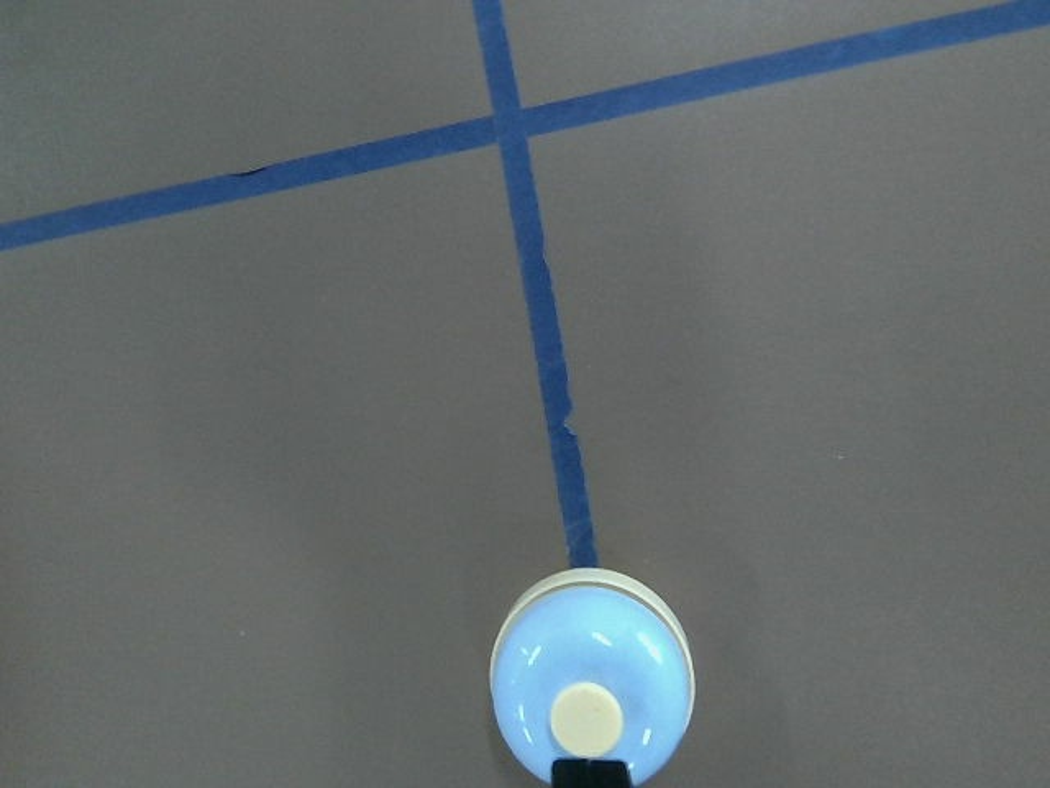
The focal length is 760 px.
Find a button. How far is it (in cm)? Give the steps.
Position in the image: (584, 716)
Edges: (586, 683), (586, 755)
Apparent size = 755 - 683 = 72 px
Real size ≈ 1.8 cm
Depth = focal length · real size / apparent size = 760 · 1.8 / 72 = 19.0 cm
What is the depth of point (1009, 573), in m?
0.234
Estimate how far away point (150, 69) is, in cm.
26.8
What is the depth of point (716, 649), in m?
0.244
